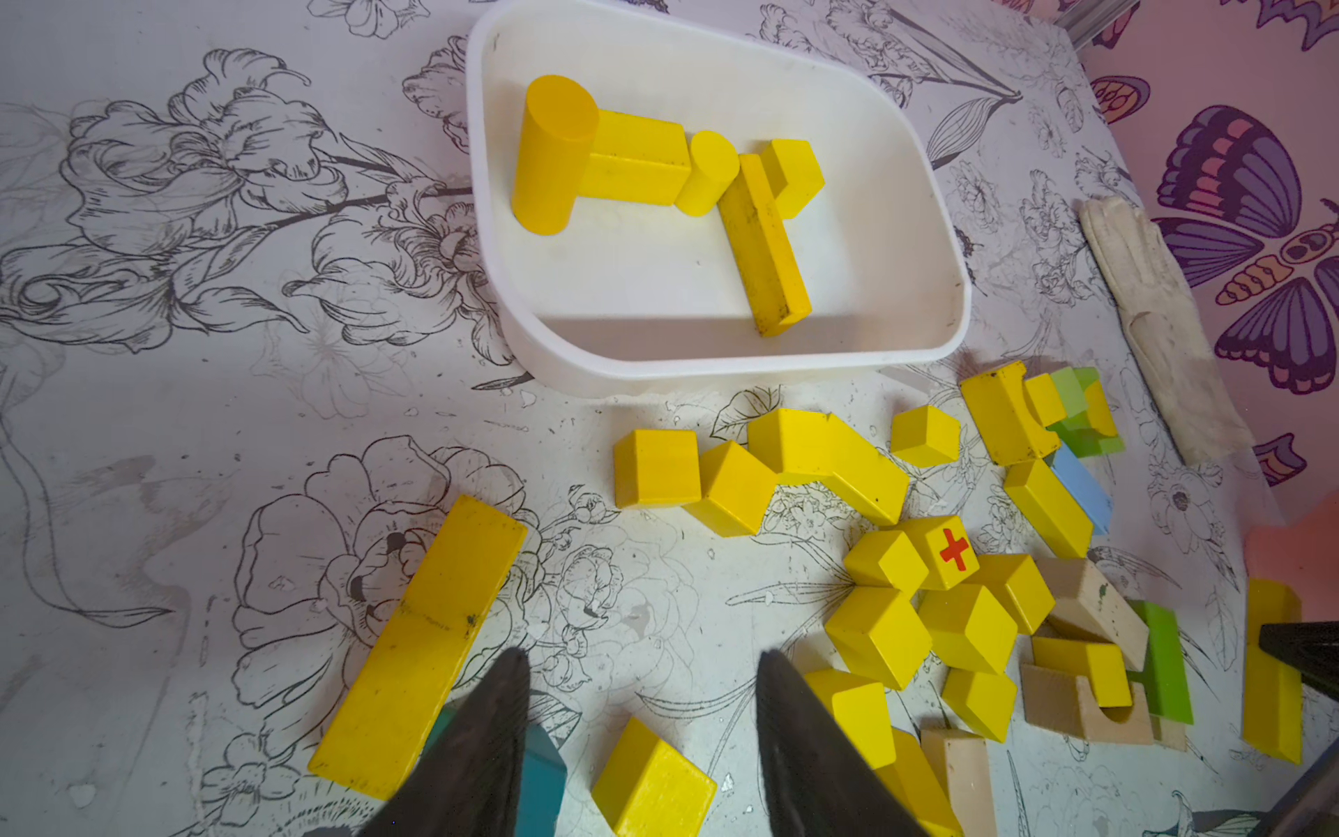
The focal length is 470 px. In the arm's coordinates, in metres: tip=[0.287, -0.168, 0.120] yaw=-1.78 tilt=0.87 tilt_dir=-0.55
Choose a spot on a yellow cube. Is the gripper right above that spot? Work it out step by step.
Yellow cube: pixel (652, 787)
Spot straight below the gripper: (547, 630)
Gap right in the picture ≈ 0.034 m
Gap up in the picture ≈ -0.047 m
Picture right, in the arm's axes = (cos(yaw), sin(yaw)) = (cos(-1.78), sin(-1.78)) = (-0.208, -0.978)
Picture up, in the arm's axes = (-sin(yaw), cos(yaw)) = (0.978, -0.208)
Move = gap right × picture right + gap up × picture up = 0.034 × (-0.208, -0.978) + (-0.047) × (0.978, -0.208) = (-0.053, -0.023) m
Target = tip + move = (0.287, -0.168) + (-0.053, -0.023) = (0.234, -0.191) m
Length of the move = √((-0.053)² + (-0.023)²) = 0.058 m
Lined up (within 0.02 m)? 0.058 ≥ 0.02, so no
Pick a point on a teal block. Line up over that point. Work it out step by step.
Teal block: pixel (543, 778)
Spot straight below the gripper: (547, 630)
Gap right in the picture ≈ -0.005 m
Gap up in the picture ≈ -0.038 m
Picture right, in the arm's axes = (cos(yaw), sin(yaw)) = (cos(-1.78), sin(-1.78)) = (-0.208, -0.978)
Picture up, in the arm's axes = (-sin(yaw), cos(yaw)) = (0.978, -0.208)
Move = gap right × picture right + gap up × picture up = -0.005 × (-0.208, -0.978) + (-0.038) × (0.978, -0.208) = (-0.036, 0.013) m
Target = tip + move = (0.287, -0.168) + (-0.036, 0.013) = (0.251, -0.155) m
Length of the move = √((-0.036)² + 0.013²) = 0.038 m
Lined up before moving (within 0.02 m)? 0.038 ≥ 0.02, so no
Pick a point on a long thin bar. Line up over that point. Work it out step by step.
Long thin bar: pixel (764, 246)
Spot straight below the gripper: (547, 630)
Gap right in the picture ≈ 0.099 m
Gap up in the picture ≈ 0.179 m
Picture right, in the arm's axes = (cos(yaw), sin(yaw)) = (cos(-1.78), sin(-1.78)) = (-0.208, -0.978)
Picture up, in the arm's axes = (-sin(yaw), cos(yaw)) = (0.978, -0.208)
Move = gap right × picture right + gap up × picture up = 0.099 × (-0.208, -0.978) + 0.179 × (0.978, -0.208) = (0.154, -0.134) m
Target = tip + move = (0.287, -0.168) + (0.154, -0.134) = (0.441, -0.302) m
Length of the move = √(0.154² + (-0.134)²) = 0.204 m
Lined up before moving (within 0.02 m)? 0.204 ≥ 0.02, so no
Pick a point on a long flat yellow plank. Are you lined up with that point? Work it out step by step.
Long flat yellow plank: pixel (420, 645)
Spot straight below the gripper: (547, 630)
Gap right in the picture ≈ -0.047 m
Gap up in the picture ≈ -0.002 m
Picture right, in the arm's axes = (cos(yaw), sin(yaw)) = (cos(-1.78), sin(-1.78)) = (-0.208, -0.978)
Picture up, in the arm's axes = (-sin(yaw), cos(yaw)) = (0.978, -0.208)
Move = gap right × picture right + gap up × picture up = -0.047 × (-0.208, -0.978) + (-0.002) × (0.978, -0.208) = (0.008, 0.046) m
Target = tip + move = (0.287, -0.168) + (0.008, 0.046) = (0.295, -0.122) m
Length of the move = √(0.008² + 0.046²) = 0.047 m
Lined up (within 0.02 m)? 0.047 ≥ 0.02, so no
